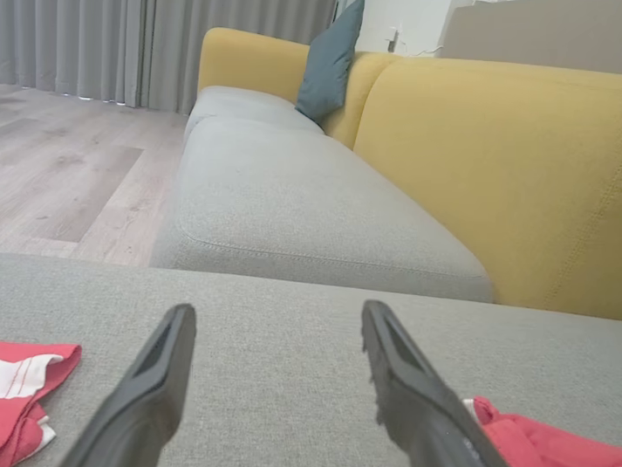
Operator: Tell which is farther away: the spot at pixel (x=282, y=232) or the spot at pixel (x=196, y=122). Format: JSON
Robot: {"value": "spot at pixel (x=196, y=122)"}
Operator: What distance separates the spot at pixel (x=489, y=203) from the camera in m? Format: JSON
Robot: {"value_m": 0.85}
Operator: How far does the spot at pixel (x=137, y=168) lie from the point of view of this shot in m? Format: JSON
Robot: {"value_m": 1.94}
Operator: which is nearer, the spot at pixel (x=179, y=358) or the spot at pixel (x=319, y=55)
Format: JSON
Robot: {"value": "spot at pixel (x=179, y=358)"}
